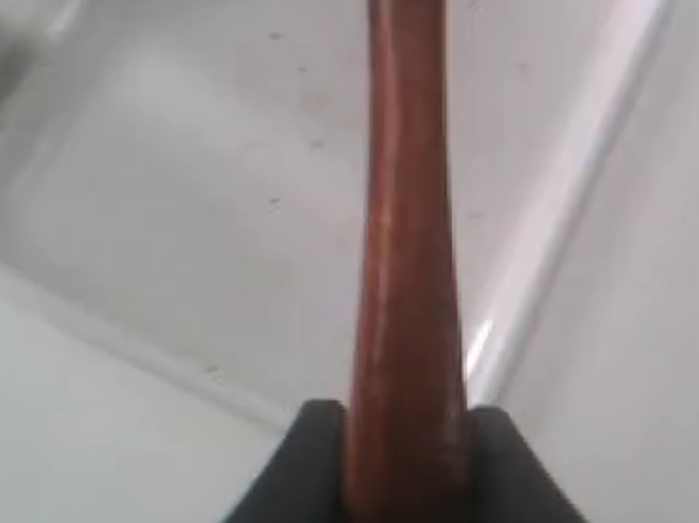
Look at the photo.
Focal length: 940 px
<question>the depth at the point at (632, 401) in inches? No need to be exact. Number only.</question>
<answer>14</answer>
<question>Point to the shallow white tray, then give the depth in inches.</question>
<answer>(192, 192), 14 inches</answer>
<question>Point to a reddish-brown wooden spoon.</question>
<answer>(405, 177)</answer>
